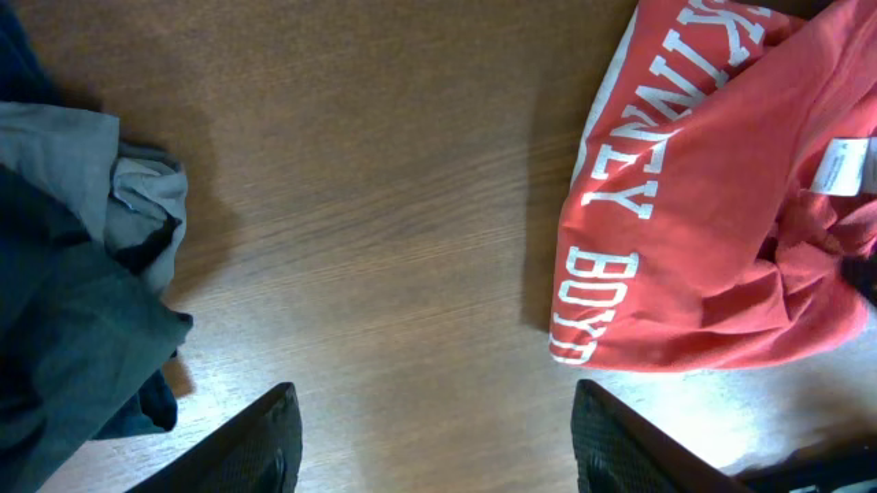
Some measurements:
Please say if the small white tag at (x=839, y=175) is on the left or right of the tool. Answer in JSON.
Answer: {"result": "right"}
